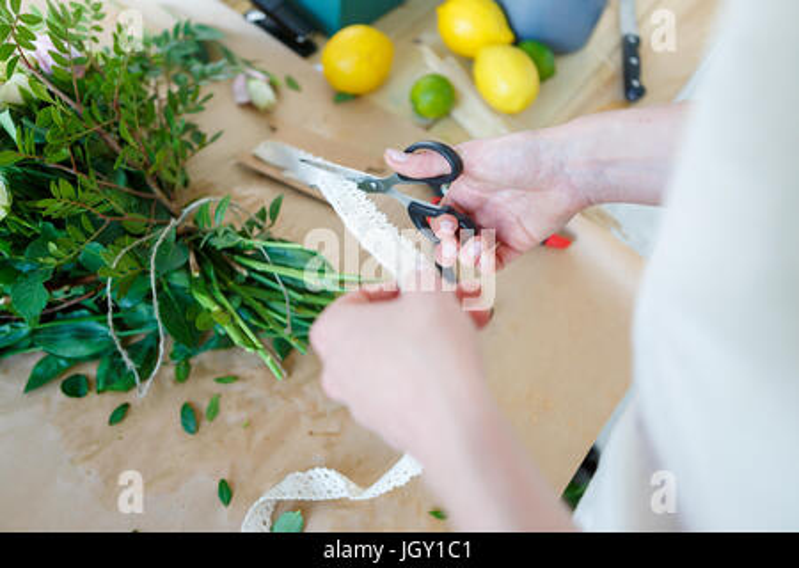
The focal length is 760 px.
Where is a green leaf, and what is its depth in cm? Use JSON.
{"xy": [73, 339], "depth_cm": 71.3}
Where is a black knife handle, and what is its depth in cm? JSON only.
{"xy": [632, 68], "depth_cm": 99.4}
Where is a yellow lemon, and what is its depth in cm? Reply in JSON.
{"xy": [357, 59], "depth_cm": 89.6}
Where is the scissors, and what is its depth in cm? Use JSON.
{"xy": [407, 201], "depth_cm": 66.1}
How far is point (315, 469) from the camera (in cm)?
70.0
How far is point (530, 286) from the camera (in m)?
0.840
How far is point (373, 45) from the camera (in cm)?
90.3
